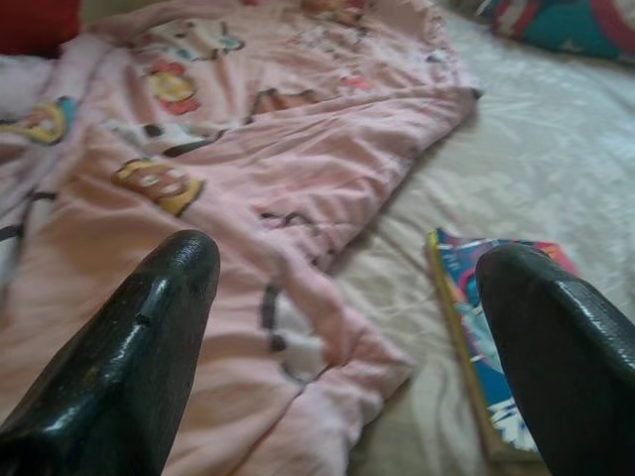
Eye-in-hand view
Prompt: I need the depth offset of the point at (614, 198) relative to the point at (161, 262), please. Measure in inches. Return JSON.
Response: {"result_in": 18.0}

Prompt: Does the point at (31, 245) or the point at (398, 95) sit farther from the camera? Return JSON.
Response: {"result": "point at (398, 95)"}

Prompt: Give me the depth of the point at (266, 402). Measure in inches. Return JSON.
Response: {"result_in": 8.3}

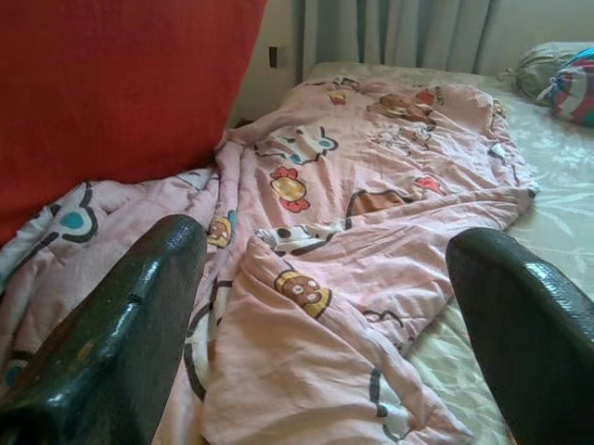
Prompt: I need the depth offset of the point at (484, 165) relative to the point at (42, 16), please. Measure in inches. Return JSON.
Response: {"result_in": 19.8}

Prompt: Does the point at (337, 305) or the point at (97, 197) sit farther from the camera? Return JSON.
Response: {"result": "point at (97, 197)"}

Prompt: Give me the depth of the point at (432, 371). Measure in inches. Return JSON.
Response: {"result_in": 18.1}

